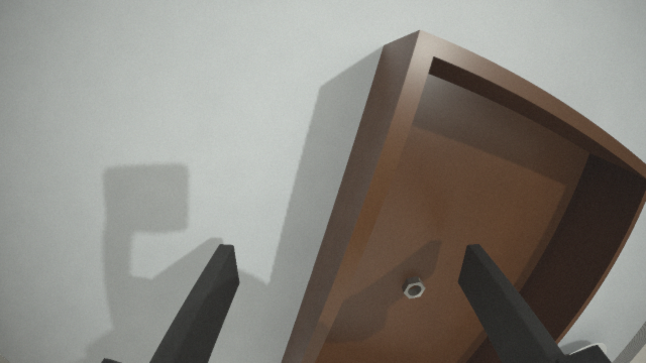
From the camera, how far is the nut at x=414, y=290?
Its depth is about 14.0 cm.
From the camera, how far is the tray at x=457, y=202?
Its depth is about 12.5 cm.
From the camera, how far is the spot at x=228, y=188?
Its depth is about 12.6 cm.
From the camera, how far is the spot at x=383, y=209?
Its depth is about 12.6 cm.
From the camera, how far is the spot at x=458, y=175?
Its depth is about 12.1 cm.
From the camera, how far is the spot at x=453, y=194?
Its depth is about 12.4 cm.
